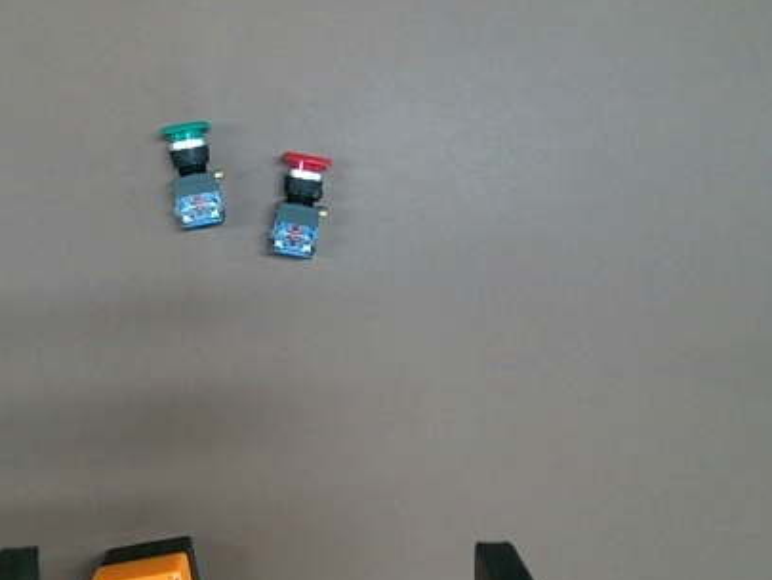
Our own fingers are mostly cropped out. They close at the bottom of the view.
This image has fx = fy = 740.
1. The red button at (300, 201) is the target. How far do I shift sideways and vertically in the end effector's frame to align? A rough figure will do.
You'd move 1 centimetre right and 8 centimetres up.
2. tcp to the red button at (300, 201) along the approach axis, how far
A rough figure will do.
That'd be 42 centimetres.
